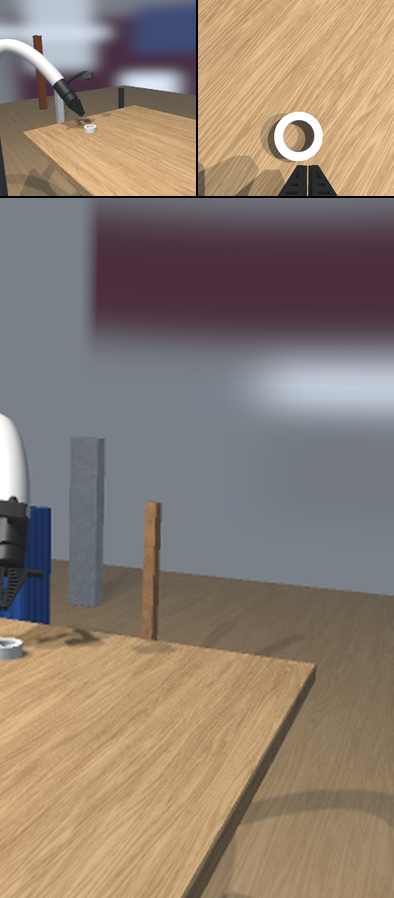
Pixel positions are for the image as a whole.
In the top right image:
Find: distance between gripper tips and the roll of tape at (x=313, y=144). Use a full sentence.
The roll of tape at (x=313, y=144) sits 5.1 cm from the gripper's fingertips.
